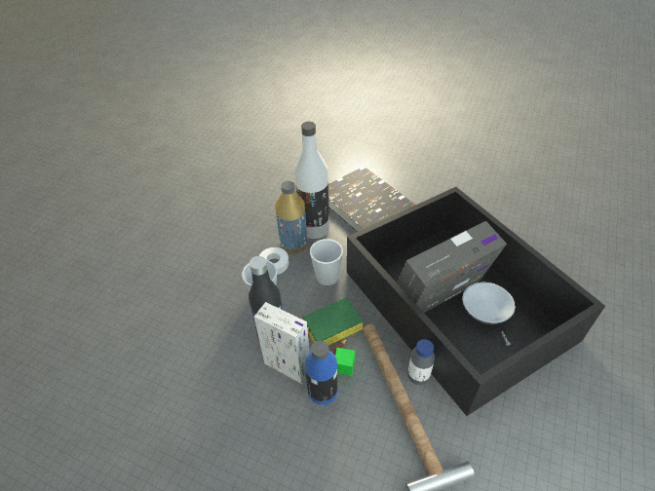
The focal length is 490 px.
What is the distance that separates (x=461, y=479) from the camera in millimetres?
802

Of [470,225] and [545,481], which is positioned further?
[470,225]

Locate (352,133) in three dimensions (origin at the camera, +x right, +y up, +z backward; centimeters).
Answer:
(7.6, 34.4, -151.0)

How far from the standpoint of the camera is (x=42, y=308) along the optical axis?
1.08 metres

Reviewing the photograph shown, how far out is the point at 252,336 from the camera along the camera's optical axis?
1018mm

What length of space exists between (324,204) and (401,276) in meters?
0.28

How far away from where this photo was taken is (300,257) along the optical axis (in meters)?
1.17

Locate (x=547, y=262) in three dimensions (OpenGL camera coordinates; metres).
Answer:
(0.433, -0.034, -0.983)

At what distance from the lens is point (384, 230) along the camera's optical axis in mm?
1081

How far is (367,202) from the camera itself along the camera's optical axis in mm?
1252

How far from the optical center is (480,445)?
85.9cm

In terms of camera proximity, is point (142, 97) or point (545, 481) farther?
point (142, 97)

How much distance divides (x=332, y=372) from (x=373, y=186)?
59.7cm

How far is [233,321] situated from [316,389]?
0.27 metres

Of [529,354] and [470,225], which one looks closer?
[529,354]

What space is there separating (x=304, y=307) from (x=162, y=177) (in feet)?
2.06

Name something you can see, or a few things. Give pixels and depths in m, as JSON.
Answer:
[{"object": "bottle", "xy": [421, 362], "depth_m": 0.884}, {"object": "bowl", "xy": [488, 303], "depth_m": 1.056}, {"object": "box", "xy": [450, 266], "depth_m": 0.922}]

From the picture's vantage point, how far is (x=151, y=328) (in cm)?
103.6
